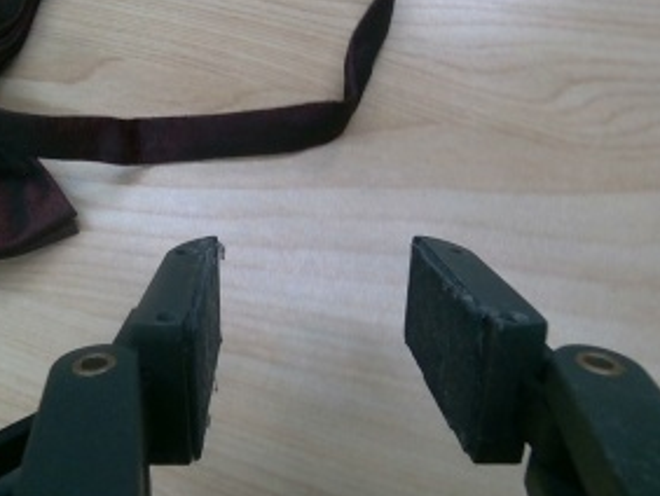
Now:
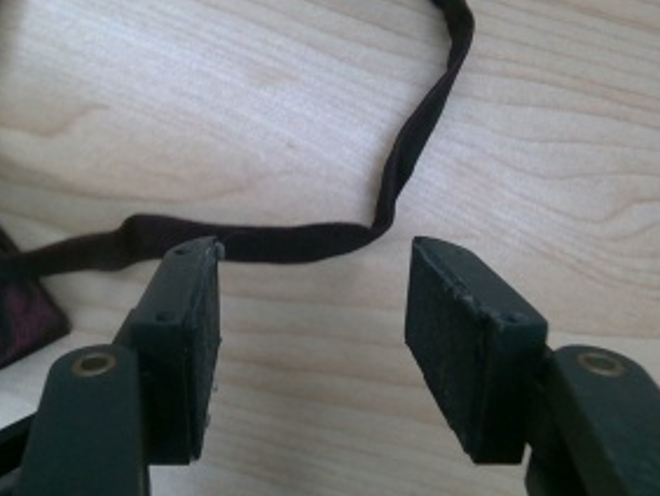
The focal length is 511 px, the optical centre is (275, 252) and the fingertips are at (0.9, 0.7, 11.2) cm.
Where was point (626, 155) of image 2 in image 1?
[552, 50]
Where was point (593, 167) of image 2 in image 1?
[526, 61]
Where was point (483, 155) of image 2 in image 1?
[429, 62]
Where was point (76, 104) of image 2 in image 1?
[95, 59]
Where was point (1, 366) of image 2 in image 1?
[14, 247]
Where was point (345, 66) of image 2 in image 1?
[307, 13]
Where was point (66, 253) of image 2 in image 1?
[77, 134]
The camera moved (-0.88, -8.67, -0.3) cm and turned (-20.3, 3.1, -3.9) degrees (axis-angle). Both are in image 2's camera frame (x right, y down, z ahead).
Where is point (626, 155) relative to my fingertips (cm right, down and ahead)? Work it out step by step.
Same point in image 1: (552, 50)
Lens distortion: small
Corrected for the turn = (552, 50) rotated by (20.3, -3.1, 3.9) degrees = (599, -168)
Parallax in y = -168 − 155 = -323 px
Pixels from centre = -168 − 252 = -420 px
Depth = (focal length × move down − pixels from centre × move ahead) ÷ parallax = (511 × (-8.67) − (-420) × (-0.3)) ÷ (-323) = (-4430.37 − 126) ÷ (-323) = -4556.37 ÷ (-323) = 14.1 cm
Right of the camera = (x − centre x) × depth ÷ focal length = (626 − 275) × 14.1 ÷ 511 = 9.7 cm
Down from the camera = (y − centre y) × depth ÷ focal length = (155 − 252) × 14.1 ÷ 511 = -2.7 cm
From the fingertips = (right, down, depth) − fingertips = (9.7, -2.7, 14.1) − (0.9, 0.7, 11.2) = (8.8, -3.4, 2.9) cm
Between the fingers? no
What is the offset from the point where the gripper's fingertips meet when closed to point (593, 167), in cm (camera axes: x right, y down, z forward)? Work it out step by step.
Same point in image 1: (526, 61)
Lens distortion: small
Corrected for the turn = (526, 61) rotated by (20.3, -3.1, 3.9) degrees = (565, -156)
Parallax in y = -156 − 167 = -323 px
Pixels from centre = -156 − 252 = -408 px
Depth = (focal length × move down − pixels from centre × move ahead) ÷ parallax = (511 × (-8.67) − (-408) × (-0.3)) ÷ (-323) = (-4430.37 − 122.4) ÷ (-323) = -4552.77 ÷ (-323) = 14.1 cm
Right of the camera = (x − centre x) × depth ÷ focal length = (593 − 275) × 14.1 ÷ 511 = 8.8 cm
Down from the camera = (y − centre y) × depth ÷ focal length = (167 − 252) × 14.1 ÷ 511 = -2.3 cm
From the fingertips = (right, down, depth) − fingertips = (8.8, -2.3, 14.1) − (0.9, 0.7, 11.2) = (7.9, -3.0, 2.9) cm
Between the fingers? no
